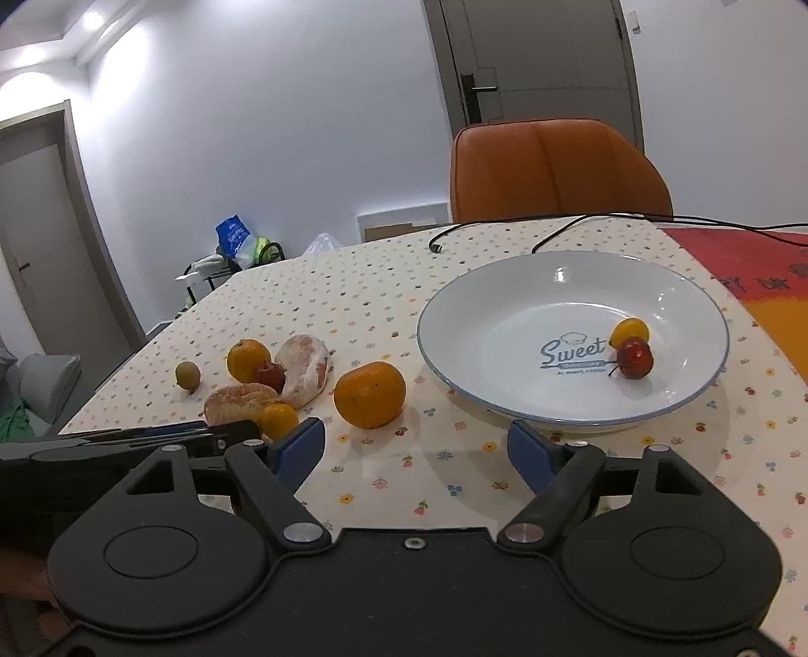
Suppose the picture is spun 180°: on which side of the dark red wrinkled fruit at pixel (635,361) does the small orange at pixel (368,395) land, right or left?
right
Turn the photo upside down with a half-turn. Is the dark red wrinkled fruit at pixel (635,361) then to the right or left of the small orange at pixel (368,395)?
left
